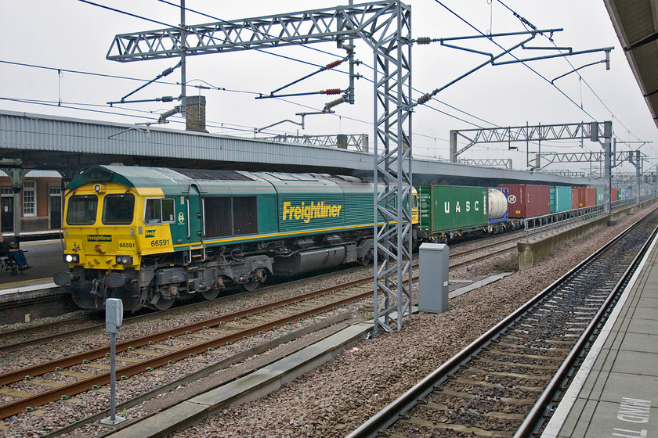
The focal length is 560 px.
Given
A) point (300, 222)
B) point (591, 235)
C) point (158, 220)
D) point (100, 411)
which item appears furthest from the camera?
point (591, 235)

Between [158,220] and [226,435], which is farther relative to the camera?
[158,220]

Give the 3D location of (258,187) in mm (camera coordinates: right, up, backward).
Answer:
(-2077, 930, -16359)

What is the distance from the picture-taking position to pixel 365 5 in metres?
12.8

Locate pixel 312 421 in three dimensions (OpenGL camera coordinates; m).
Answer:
(-0.19, -2.44, -6.74)

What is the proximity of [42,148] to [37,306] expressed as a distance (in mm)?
3999

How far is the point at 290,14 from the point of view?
14.1m

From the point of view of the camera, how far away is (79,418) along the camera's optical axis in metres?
7.30

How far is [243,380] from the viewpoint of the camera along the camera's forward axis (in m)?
8.14

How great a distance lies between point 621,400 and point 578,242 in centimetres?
2655

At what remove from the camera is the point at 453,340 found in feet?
34.4

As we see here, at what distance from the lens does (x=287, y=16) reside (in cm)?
1416

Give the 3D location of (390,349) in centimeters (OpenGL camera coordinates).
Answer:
(111, -235, -1006)

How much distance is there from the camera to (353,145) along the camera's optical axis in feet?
131

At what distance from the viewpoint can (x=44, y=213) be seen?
119 ft

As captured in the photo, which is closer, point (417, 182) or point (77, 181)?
point (77, 181)

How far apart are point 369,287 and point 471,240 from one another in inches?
708

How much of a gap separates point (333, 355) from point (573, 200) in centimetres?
4541

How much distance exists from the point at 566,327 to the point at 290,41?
937cm

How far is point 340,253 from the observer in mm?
19766

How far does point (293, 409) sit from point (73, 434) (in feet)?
8.76

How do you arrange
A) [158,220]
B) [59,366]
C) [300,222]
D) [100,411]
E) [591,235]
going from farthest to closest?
[591,235]
[300,222]
[158,220]
[59,366]
[100,411]

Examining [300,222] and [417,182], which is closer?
[300,222]
